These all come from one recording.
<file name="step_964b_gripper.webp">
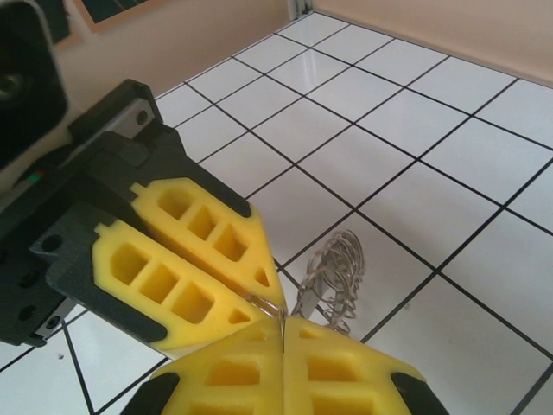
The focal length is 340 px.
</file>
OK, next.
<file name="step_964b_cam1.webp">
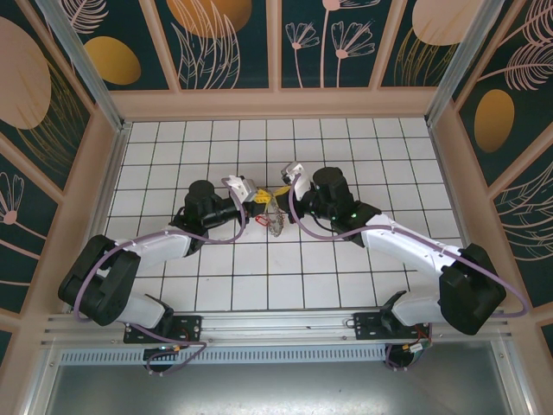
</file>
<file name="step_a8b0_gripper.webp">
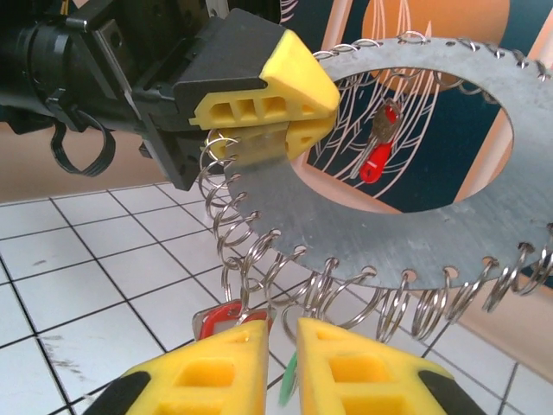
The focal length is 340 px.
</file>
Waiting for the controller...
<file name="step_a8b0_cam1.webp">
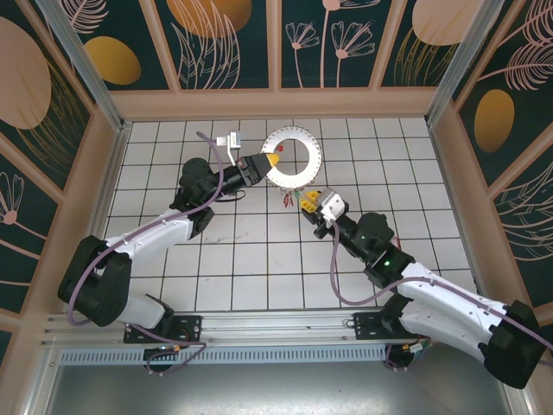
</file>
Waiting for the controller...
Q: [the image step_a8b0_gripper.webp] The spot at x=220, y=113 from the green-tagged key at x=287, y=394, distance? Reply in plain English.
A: Estimated: 318mm.
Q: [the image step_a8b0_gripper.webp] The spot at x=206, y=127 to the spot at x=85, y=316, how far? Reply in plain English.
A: Approximately 356mm.
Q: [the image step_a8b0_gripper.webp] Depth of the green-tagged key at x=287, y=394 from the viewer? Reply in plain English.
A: It's about 359mm away.
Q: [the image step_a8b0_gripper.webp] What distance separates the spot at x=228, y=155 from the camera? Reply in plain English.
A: Close to 150mm.
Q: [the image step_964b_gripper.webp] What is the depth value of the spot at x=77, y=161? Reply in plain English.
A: Somewhere near 115mm.
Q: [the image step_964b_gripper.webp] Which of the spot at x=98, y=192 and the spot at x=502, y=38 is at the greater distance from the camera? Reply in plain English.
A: Probably the spot at x=502, y=38.
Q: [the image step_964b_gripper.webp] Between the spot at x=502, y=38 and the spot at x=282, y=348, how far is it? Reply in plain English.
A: About 562mm apart.
